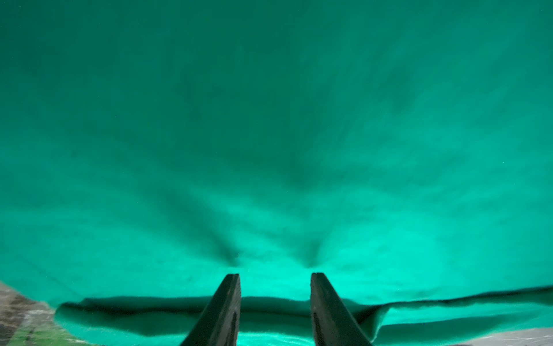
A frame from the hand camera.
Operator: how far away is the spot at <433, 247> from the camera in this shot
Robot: 10.0 centimetres
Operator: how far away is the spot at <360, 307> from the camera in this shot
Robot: 15.7 centimetres
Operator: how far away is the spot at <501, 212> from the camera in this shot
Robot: 8.2 centimetres
